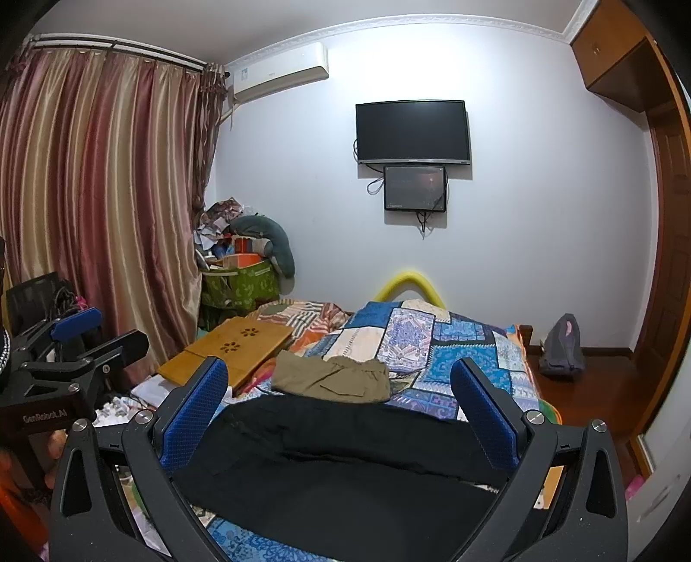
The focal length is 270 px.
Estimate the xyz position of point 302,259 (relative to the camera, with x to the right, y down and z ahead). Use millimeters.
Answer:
(-270, -215, 2034)

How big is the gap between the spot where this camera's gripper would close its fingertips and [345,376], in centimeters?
61.1

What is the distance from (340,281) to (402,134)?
1.12 m

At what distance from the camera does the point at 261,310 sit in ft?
4.63

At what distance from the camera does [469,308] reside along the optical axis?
5.539 feet

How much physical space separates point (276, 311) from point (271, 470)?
40.04 inches

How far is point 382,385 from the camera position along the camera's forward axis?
2.124ft

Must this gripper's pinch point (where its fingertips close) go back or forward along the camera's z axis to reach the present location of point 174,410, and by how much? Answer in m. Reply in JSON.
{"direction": "back", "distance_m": 0.055}

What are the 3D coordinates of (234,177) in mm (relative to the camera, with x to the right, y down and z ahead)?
(-904, -954, 2064)

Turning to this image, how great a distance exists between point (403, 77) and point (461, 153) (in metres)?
0.69

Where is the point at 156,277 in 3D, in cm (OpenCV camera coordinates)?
(-123.4, -6.7, 150.8)

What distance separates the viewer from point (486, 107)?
4.084 ft

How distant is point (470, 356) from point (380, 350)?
0.30 m

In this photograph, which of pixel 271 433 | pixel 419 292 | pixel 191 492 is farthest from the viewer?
pixel 419 292

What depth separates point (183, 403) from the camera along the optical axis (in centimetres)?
7.9

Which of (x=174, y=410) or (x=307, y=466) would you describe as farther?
(x=307, y=466)

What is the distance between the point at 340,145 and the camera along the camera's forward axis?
5.524ft

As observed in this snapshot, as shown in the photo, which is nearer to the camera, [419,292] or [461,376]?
[461,376]

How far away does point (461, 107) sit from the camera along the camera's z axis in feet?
4.13

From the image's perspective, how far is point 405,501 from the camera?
0.911 ft

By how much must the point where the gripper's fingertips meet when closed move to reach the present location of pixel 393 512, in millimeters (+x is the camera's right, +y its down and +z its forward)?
(74, 268, 131)

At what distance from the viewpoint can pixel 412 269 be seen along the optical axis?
1.76m

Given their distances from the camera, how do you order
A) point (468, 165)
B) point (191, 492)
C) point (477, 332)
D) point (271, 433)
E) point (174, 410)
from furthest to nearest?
1. point (468, 165)
2. point (477, 332)
3. point (271, 433)
4. point (191, 492)
5. point (174, 410)

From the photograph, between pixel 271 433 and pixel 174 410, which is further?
pixel 271 433

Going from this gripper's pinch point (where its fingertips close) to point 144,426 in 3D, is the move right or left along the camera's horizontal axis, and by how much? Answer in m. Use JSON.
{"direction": "left", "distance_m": 0.065}

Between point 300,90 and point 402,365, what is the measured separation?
2017mm

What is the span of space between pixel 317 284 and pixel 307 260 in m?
0.20
